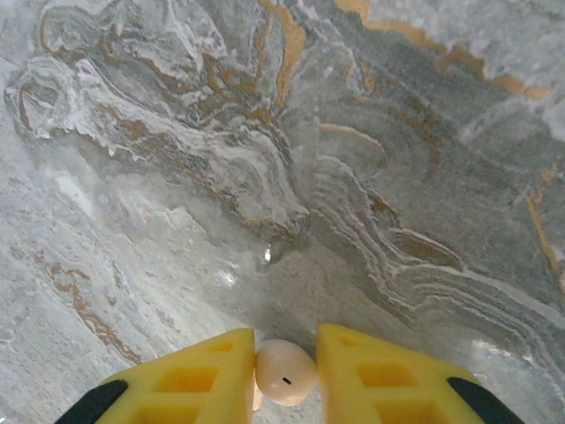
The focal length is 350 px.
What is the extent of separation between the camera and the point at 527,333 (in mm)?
74

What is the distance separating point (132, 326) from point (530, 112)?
0.130 meters

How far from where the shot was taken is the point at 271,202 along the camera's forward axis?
8.7 centimetres

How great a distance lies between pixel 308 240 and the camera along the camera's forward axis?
0.283ft

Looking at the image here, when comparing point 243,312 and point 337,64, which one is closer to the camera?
point 337,64

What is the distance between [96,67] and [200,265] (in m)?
0.062

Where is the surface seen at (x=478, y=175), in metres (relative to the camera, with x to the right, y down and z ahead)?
(0.039, -0.007, 0.068)

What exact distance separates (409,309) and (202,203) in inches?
2.34

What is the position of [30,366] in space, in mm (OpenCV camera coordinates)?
(-118, 72, 159)

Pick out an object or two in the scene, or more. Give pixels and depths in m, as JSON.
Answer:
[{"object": "round cream earbud", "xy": [285, 373], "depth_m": 0.089}, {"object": "marble tabletop", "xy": [282, 132], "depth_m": 0.080}]

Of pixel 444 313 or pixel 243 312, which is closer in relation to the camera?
pixel 444 313

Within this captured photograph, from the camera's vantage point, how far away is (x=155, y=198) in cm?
10.0

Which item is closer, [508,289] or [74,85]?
[508,289]

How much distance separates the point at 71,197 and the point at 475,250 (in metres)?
0.119

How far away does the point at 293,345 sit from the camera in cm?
9.4

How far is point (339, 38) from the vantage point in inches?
2.75

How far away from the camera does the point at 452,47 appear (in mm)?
63

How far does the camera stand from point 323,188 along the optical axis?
8.1 centimetres
